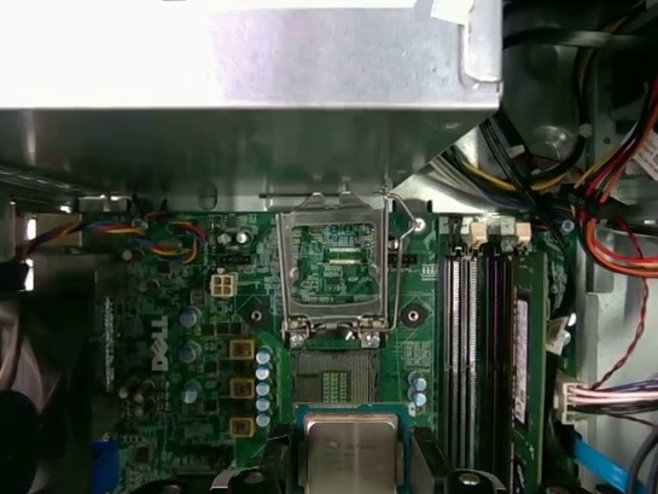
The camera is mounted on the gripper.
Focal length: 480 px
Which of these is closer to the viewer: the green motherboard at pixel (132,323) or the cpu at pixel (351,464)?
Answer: cpu
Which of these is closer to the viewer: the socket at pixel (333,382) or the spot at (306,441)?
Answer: spot at (306,441)
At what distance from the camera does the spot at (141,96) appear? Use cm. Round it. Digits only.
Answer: 9
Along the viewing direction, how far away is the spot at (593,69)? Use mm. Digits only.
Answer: 233
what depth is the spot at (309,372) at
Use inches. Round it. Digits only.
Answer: 9
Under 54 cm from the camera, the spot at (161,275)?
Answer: yes
